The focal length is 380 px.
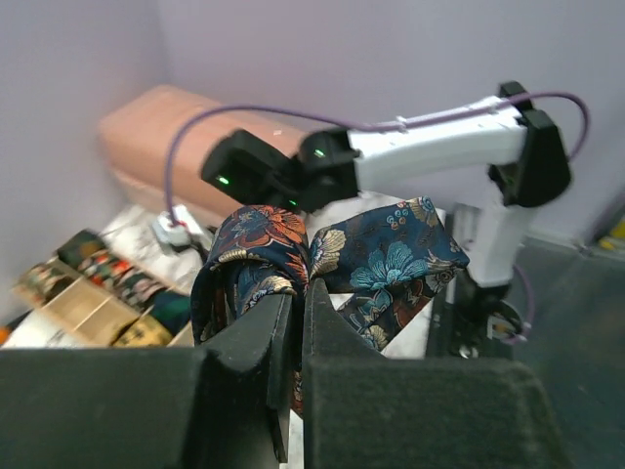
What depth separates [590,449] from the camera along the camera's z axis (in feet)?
1.974

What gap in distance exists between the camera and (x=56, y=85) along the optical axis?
0.616 metres

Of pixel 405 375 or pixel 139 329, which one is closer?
pixel 405 375

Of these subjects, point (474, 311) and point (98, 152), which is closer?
point (474, 311)

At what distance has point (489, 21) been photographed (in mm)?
646

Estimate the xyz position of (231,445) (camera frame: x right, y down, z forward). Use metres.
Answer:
(-0.011, 0.028, 0.052)

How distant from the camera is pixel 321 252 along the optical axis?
14.9cm

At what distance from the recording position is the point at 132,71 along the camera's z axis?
77.3cm

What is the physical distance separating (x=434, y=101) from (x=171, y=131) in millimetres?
524

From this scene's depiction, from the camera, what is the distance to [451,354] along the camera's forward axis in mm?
693

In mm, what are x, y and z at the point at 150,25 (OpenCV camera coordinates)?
(-342, -444, 788)

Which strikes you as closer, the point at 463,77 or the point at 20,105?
the point at 20,105

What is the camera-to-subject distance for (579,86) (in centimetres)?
67.6

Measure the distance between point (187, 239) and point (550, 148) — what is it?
402 millimetres

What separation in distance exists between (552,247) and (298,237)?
0.918 meters

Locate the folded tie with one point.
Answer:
(386, 263)

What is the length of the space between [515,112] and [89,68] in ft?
2.258

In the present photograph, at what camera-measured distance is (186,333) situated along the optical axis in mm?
642
